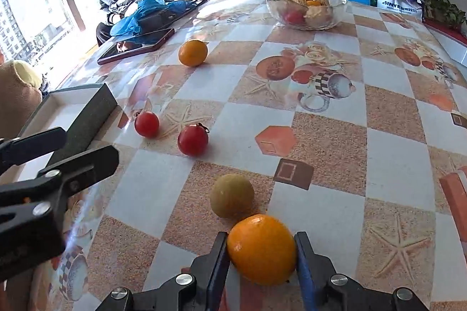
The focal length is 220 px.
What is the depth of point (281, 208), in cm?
13.9
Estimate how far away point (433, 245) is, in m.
0.114
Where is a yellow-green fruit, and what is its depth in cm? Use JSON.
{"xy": [233, 190], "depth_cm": 12.7}
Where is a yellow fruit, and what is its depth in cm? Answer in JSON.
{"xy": [193, 52], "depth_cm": 20.9}
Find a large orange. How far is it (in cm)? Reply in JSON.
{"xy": [260, 244], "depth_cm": 10.0}
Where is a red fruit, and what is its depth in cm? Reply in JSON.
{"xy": [193, 137], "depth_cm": 14.9}
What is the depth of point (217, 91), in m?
0.201
